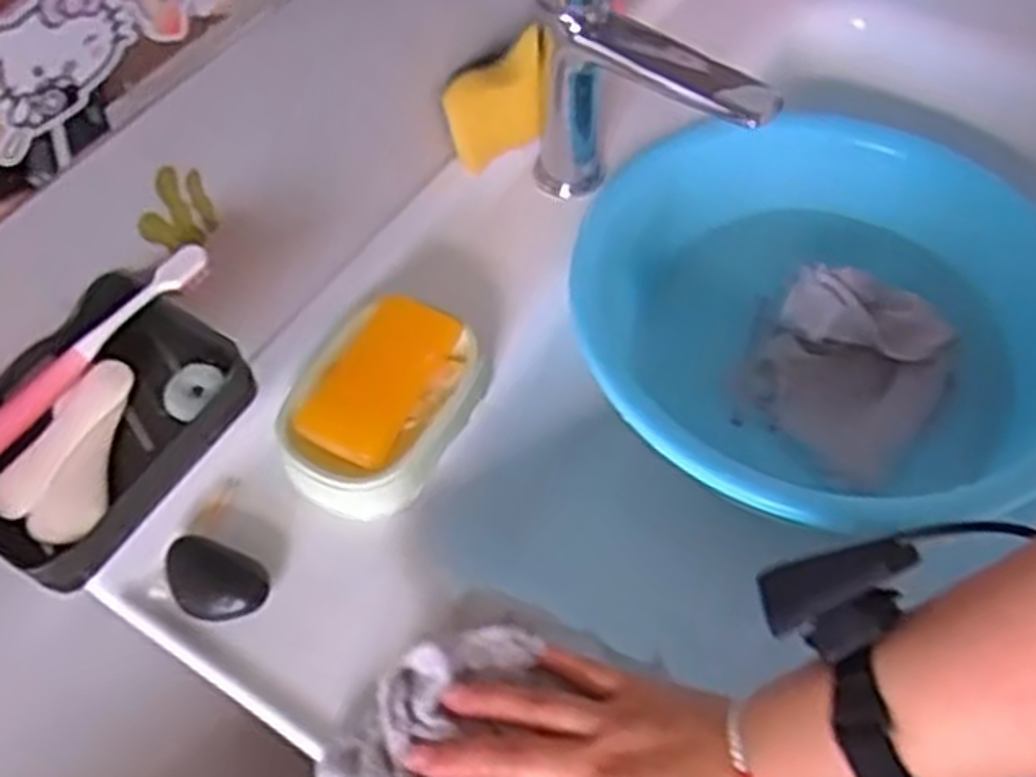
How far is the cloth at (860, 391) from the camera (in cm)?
76.8
